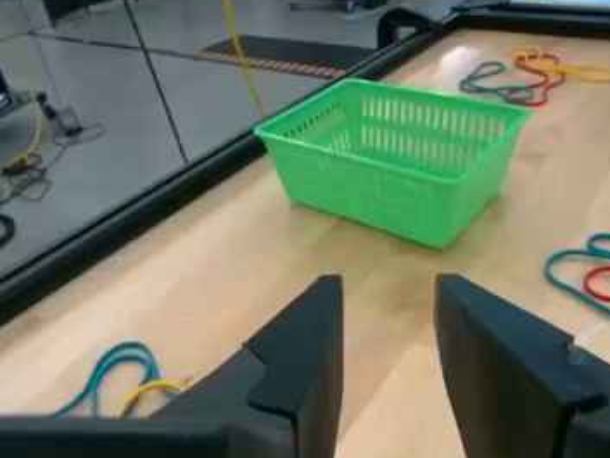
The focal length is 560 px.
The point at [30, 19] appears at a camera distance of 4.565 m.
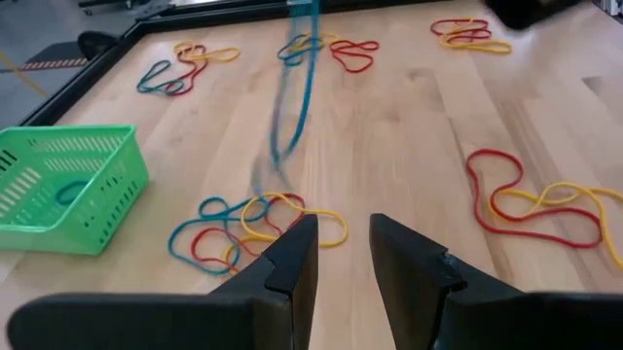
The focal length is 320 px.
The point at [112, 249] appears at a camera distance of 0.260 m.
